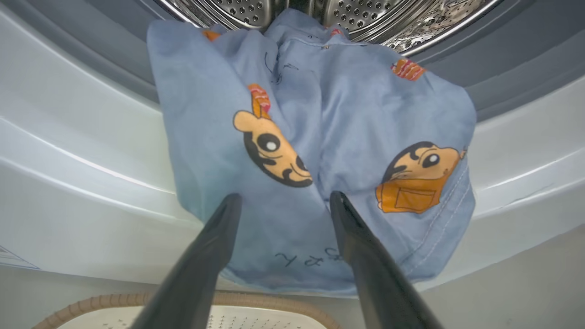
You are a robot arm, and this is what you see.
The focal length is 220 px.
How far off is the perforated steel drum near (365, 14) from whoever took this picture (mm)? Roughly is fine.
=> Around 429 mm.
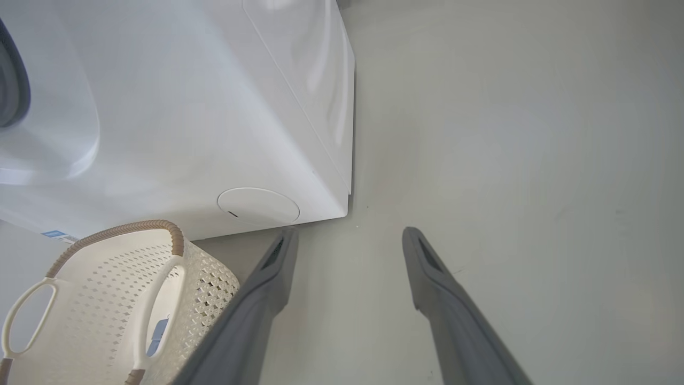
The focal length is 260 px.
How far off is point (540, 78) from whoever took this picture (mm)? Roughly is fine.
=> Around 389 mm.
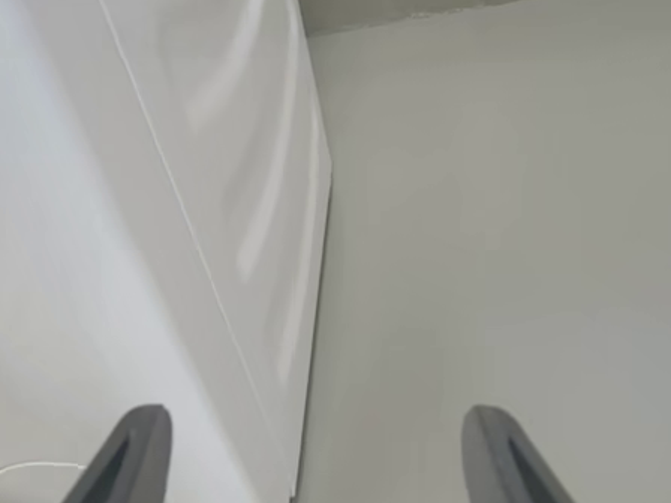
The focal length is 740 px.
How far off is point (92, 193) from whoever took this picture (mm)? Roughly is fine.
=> Around 244 mm.
